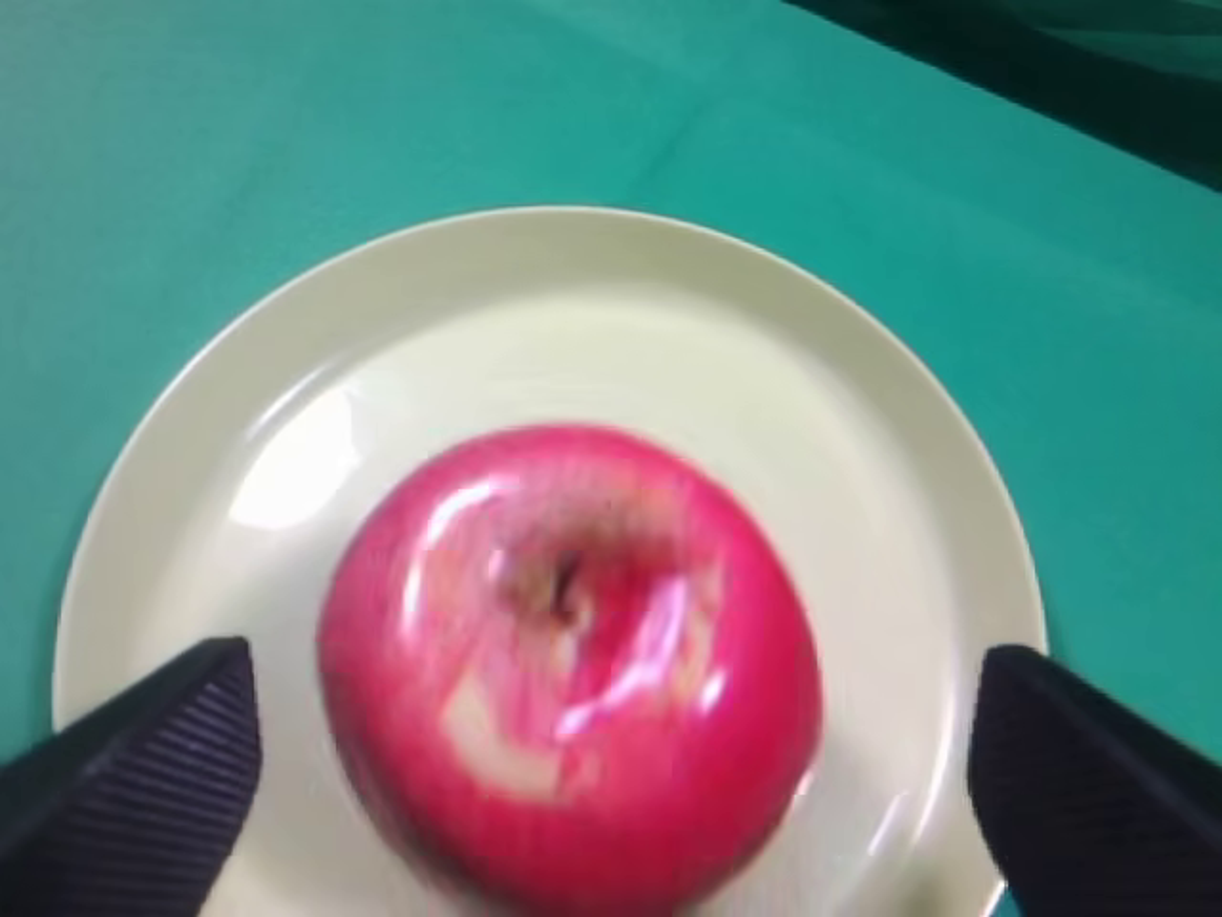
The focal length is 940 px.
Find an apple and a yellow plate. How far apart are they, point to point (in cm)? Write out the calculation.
Apple: at (569, 665), depth: about 12.7 cm
Yellow plate: at (841, 440), depth: about 21.9 cm
Difference in the image plane: about 6.7 cm
Depth difference = 21.9 - 12.7 = 9.2 cm
Total distance = sqrt(difference in the image plane^2 + depth difference^2) = sqrt(6.7^2 + 9.2^2) = 11.4 cm
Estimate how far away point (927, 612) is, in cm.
19.9
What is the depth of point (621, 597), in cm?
13.2
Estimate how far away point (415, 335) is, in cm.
22.9
